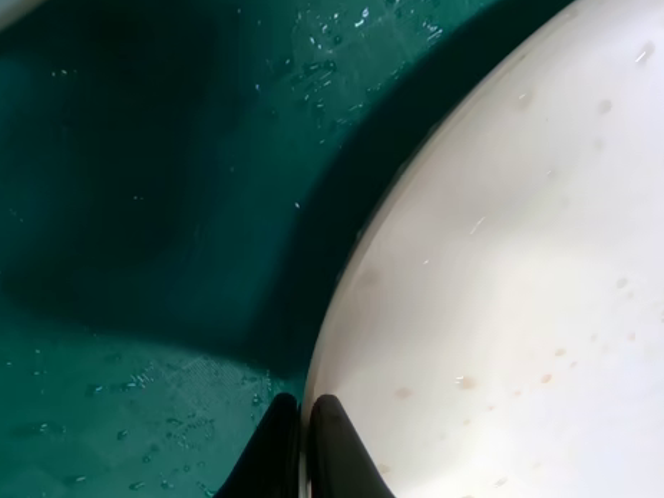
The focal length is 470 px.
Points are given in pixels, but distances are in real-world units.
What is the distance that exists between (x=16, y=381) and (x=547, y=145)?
119mm

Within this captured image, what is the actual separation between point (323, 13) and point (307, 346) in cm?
6.6

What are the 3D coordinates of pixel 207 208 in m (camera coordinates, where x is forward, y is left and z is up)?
(0.088, 0.024, 0.008)

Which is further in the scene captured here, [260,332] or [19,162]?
[260,332]

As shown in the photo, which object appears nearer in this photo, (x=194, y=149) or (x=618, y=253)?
(x=194, y=149)

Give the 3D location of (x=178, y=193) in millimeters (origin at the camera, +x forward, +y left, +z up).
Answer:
(85, 29, 10)

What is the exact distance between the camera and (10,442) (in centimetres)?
9.6

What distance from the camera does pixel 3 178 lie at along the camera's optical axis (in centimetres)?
7.8

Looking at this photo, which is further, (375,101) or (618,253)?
(618,253)

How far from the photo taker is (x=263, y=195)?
3.51 inches

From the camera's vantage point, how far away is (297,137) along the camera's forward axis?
0.087 meters

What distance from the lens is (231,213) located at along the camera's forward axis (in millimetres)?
89

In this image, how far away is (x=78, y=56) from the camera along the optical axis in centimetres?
7.4

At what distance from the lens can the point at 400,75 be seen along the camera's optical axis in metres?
0.086

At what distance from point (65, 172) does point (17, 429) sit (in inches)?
2.30

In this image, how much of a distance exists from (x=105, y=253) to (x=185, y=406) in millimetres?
40

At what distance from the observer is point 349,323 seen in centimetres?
10.0

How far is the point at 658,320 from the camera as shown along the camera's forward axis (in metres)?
0.122

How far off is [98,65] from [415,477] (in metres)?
0.117

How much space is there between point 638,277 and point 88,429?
0.132 metres

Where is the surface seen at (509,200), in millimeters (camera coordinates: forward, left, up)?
(99, -37, 10)
